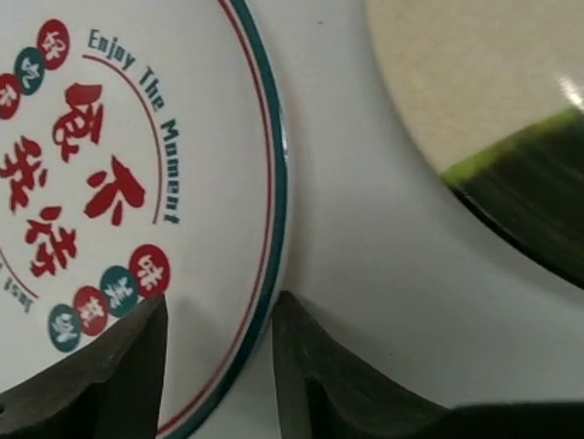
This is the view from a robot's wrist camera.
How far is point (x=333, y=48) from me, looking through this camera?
Looks like 0.151 m.
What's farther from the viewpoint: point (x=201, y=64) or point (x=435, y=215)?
I think point (x=201, y=64).
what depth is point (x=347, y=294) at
The camera is 0.150 m from point (x=347, y=294).
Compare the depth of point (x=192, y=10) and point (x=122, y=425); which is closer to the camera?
Pretty sure it's point (x=122, y=425).
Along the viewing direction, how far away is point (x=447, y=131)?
About 0.128 m.
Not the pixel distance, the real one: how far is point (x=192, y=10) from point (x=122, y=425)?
Roughly 0.119 m in a straight line.
